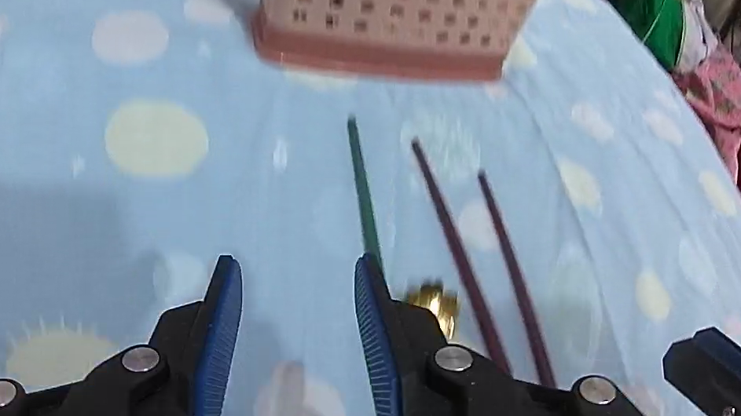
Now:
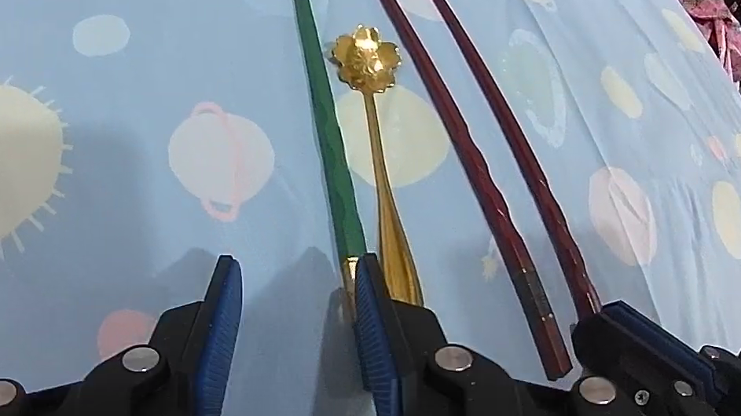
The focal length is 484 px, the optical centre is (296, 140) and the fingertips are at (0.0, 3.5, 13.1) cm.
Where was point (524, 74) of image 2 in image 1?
[567, 299]
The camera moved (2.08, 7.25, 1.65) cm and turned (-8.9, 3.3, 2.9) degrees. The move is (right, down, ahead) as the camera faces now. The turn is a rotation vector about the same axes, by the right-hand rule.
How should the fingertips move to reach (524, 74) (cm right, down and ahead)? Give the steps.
In image 1: (567, 299)
Lens distortion: too large to triangulate
Depth by eye ≈ 21.3 cm
Right of the camera ≈ 11.0 cm
Down from the camera ≈ -3.2 cm
Offset = (right, down, depth) − fingertips = (11.0, -3.2, 21.3) − (0.0, 3.5, 13.1) = (11.0, -6.7, 8.2) cm
Between the fingers? no
